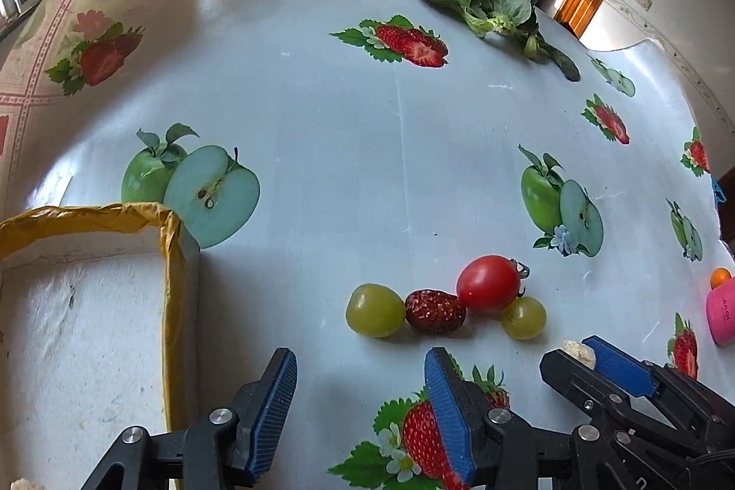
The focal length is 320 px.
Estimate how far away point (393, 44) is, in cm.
18.8
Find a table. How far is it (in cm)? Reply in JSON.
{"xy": [376, 118], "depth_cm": 17.3}
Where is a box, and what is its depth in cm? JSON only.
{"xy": [171, 266], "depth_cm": 10.6}
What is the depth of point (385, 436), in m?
0.131
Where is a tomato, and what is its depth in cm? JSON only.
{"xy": [488, 282], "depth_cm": 14.0}
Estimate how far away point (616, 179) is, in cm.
21.5
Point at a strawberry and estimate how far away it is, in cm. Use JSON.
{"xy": [435, 310], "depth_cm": 13.8}
